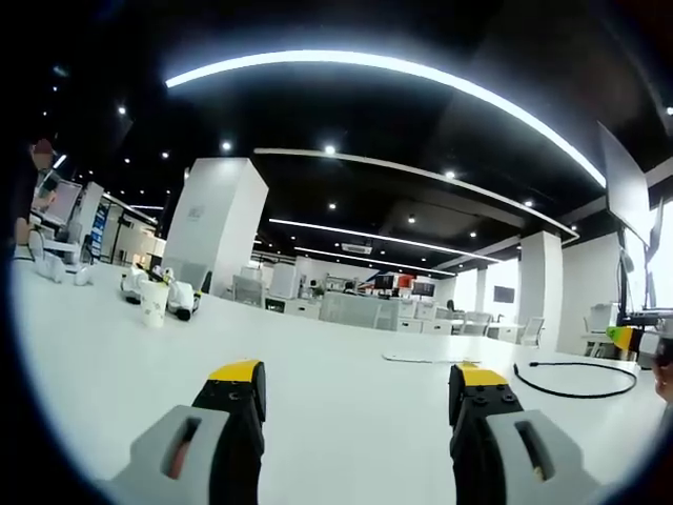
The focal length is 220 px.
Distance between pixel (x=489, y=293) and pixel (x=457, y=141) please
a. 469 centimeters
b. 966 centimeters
a

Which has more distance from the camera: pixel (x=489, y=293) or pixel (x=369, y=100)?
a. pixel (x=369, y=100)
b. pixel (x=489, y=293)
b

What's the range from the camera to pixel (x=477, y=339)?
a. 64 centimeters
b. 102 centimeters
b

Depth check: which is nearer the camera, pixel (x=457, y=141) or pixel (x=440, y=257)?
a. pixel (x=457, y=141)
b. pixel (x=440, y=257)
a

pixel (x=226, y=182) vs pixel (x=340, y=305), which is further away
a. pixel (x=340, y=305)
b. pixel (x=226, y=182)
b

